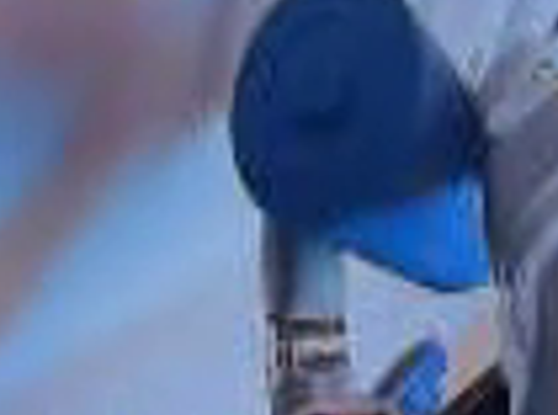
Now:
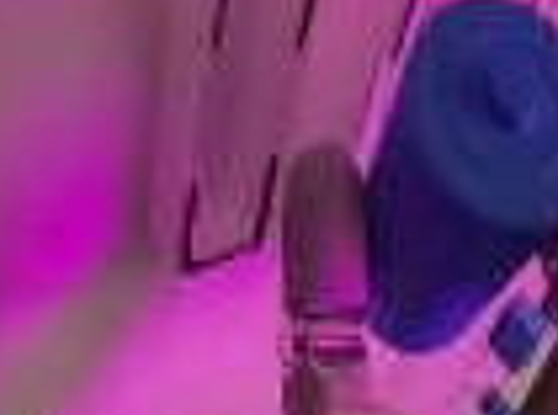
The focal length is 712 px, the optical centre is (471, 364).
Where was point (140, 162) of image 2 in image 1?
[231, 31]
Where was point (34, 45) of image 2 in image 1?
out of view
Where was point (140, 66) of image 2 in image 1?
out of view
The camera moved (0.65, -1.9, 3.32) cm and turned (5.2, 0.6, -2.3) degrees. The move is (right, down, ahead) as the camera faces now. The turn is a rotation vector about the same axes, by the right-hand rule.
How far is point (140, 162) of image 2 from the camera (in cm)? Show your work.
Match in image 1: (231, 31)
Lens distortion: too large to triangulate
Depth by eye ≈ 11.8 cm
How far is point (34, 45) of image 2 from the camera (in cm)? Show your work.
Match in image 1: out of view, so can't triangulate
Depth by eye ≈ 8.8 cm
